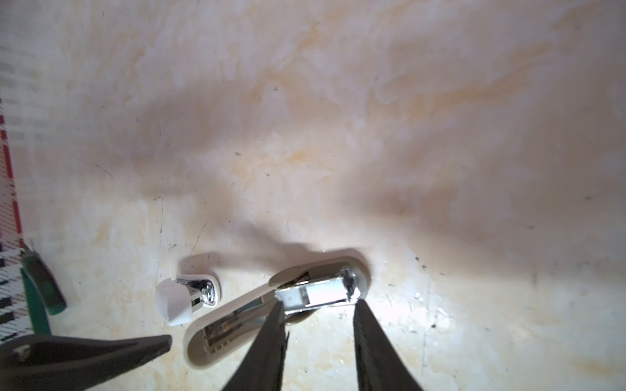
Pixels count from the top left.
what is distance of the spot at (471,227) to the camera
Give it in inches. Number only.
5
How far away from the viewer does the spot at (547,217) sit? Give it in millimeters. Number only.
101
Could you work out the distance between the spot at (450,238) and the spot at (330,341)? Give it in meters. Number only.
0.11
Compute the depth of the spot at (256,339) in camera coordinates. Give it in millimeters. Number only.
71
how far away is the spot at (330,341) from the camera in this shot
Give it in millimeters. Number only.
157
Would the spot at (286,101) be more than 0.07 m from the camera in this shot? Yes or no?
Yes
